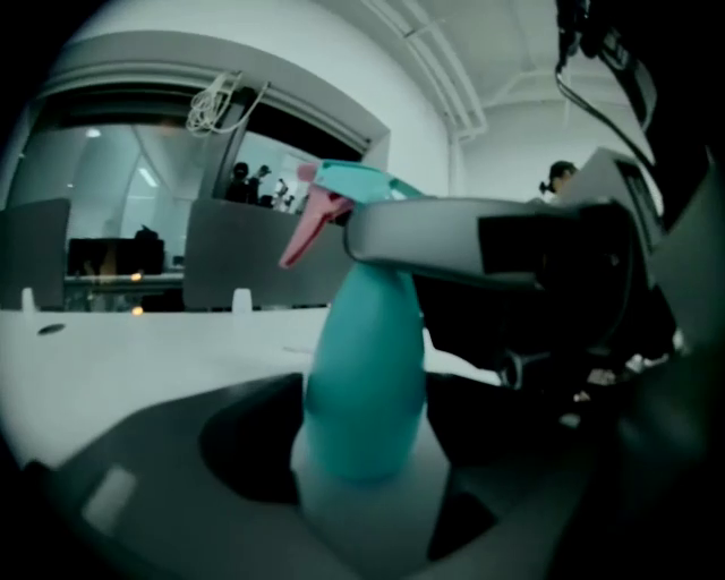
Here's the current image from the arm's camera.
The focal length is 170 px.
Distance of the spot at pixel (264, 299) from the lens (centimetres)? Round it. ~38cm
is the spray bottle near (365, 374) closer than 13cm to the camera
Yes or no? yes
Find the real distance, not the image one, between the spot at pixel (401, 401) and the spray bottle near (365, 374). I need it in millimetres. ~21mm
